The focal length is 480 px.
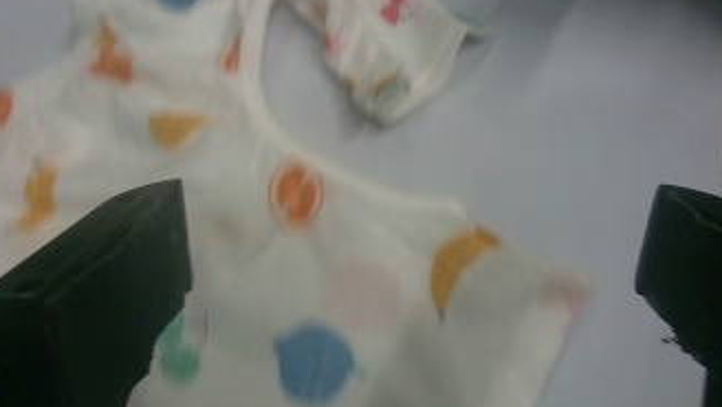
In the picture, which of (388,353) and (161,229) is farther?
(388,353)

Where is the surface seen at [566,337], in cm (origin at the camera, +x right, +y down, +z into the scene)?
(8.2, 5.3, 18.9)

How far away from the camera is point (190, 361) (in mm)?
178

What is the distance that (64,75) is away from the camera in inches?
9.67

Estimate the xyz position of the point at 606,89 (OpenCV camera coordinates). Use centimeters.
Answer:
(13.6, -6.4, 25.9)

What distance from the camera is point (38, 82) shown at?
0.804ft

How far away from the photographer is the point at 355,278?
0.198 meters

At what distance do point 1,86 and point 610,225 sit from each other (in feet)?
1.007

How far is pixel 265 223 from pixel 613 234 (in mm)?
155

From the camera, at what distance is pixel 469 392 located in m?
0.177

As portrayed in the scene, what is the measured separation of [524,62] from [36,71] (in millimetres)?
265

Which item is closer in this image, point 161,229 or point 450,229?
point 161,229

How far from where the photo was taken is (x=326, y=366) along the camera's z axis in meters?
0.179

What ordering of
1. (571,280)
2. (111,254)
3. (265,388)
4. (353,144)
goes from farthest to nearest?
1. (353,144)
2. (571,280)
3. (265,388)
4. (111,254)

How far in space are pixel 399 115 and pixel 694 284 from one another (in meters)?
0.181

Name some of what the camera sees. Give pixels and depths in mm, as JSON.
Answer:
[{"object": "trousers", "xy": [344, 251], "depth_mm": 204}]

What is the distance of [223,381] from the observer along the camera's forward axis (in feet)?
0.577

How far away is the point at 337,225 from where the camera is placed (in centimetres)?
21.0
